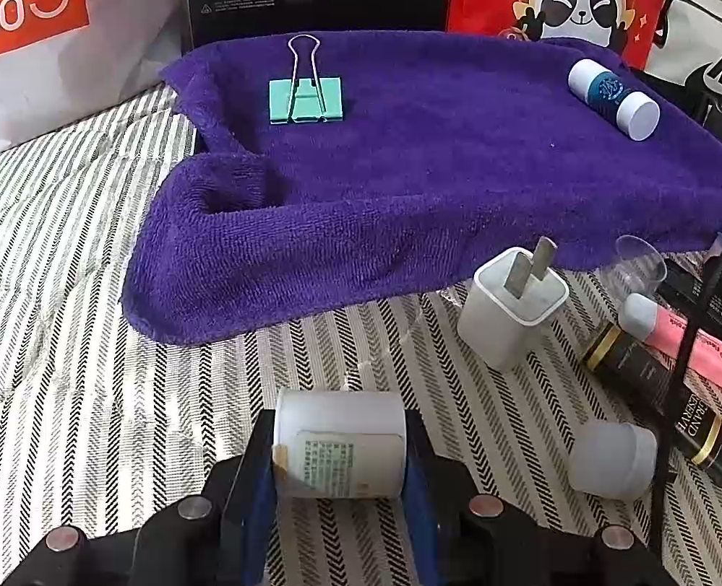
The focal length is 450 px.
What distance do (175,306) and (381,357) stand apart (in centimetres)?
7.1

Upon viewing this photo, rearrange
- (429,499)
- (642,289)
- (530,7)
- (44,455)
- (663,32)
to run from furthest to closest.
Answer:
(663,32), (530,7), (642,289), (44,455), (429,499)

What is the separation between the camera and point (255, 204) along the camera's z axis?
16.7 cm

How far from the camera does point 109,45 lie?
231mm

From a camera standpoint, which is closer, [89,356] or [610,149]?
[89,356]

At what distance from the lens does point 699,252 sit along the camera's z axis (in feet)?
0.644

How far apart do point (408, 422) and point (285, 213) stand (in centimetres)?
7.0

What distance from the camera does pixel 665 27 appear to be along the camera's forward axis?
320 millimetres

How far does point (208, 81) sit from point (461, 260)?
6.47 inches

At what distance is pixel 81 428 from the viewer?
118 mm

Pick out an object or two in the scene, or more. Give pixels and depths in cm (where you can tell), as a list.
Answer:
- white-and-blue bottle (613,99): 26.5 cm
- pink tube (720,363)
- white charger (515,308): 12.7 cm
- white labelled bottle (338,431): 10.0 cm
- black-and-gold tube (656,392): 12.7 cm
- teal binder clip (306,99): 23.5 cm

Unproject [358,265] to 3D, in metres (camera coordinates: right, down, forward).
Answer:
(-0.001, -0.009, 0.146)

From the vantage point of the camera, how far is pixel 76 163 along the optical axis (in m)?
0.224

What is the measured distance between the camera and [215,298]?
0.139 m

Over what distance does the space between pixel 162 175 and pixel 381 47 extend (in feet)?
0.579

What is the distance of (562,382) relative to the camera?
0.140 m

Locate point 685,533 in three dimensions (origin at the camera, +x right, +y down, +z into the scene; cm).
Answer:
(10.9, 7.7, 10.1)

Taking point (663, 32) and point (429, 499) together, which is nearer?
point (429, 499)
